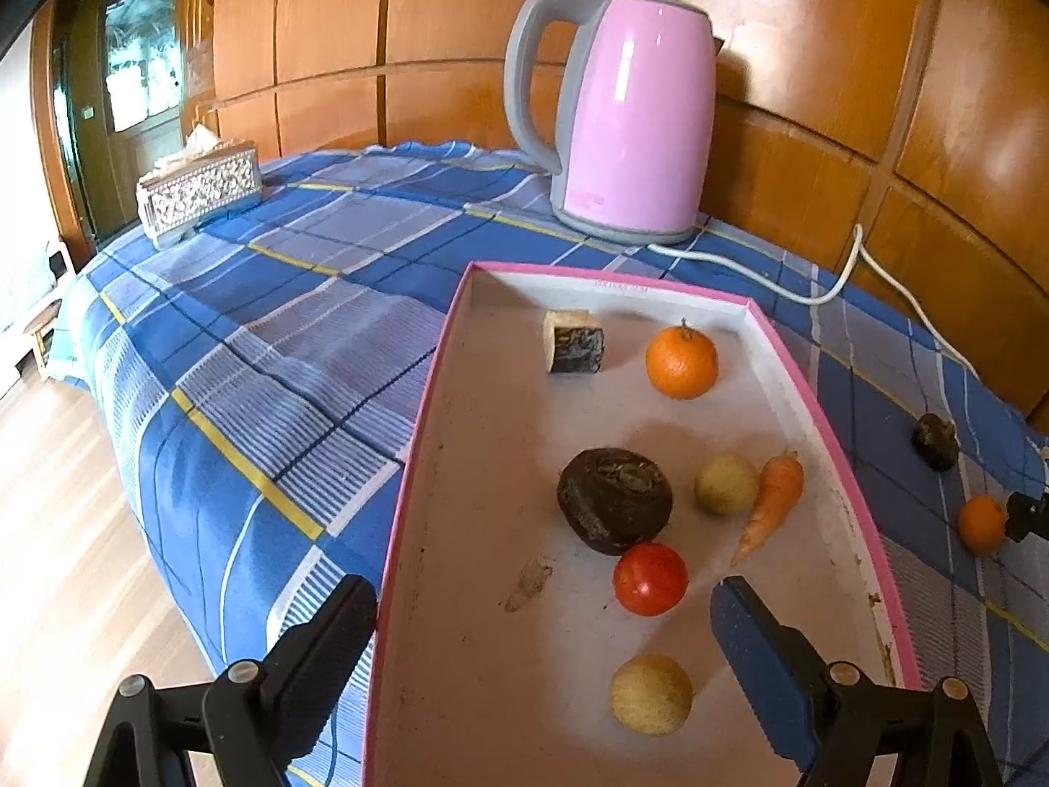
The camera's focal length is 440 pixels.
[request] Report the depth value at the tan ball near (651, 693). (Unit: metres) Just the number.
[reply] 0.113
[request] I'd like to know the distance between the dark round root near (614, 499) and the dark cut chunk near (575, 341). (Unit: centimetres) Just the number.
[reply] 9.0
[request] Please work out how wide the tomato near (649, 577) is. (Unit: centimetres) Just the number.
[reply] 2.5
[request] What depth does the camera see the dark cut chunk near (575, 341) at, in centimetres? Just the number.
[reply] 20.9
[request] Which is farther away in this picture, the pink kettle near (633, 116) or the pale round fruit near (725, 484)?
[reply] pink kettle
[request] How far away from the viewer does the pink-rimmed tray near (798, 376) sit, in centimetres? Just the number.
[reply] 21.3
